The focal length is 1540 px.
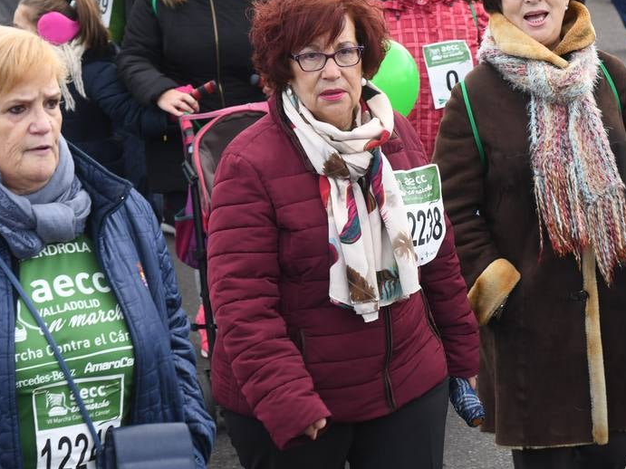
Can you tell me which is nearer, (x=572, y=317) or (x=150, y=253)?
(x=150, y=253)

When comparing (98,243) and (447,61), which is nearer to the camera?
(98,243)

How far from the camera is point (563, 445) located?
4106mm

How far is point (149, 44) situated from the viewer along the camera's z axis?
20.0 feet

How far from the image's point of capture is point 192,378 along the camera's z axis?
3.39 m

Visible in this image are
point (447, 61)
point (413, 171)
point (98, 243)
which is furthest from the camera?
point (447, 61)

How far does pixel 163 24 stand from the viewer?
19.9 feet

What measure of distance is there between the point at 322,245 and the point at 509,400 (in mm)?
860

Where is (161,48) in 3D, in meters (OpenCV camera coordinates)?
(-0.60, -0.74, 6.12)

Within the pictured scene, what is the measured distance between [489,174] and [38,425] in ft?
4.92

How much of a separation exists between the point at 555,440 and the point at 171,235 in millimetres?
4971

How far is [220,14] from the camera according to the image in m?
6.02

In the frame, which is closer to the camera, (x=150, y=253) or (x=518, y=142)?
(x=150, y=253)

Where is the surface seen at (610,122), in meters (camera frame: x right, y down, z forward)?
(0.80, -0.30, 4.10)

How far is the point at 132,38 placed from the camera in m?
6.13

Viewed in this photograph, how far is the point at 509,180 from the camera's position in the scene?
4.06 meters

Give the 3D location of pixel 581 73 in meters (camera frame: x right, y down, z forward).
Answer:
(0.71, -0.42, 4.03)

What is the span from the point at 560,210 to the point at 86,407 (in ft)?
4.71

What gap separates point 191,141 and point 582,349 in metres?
1.94

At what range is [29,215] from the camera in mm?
3075

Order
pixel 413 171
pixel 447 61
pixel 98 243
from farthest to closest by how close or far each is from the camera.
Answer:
pixel 447 61
pixel 413 171
pixel 98 243

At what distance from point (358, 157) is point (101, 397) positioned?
0.86m

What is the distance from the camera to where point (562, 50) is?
412 centimetres
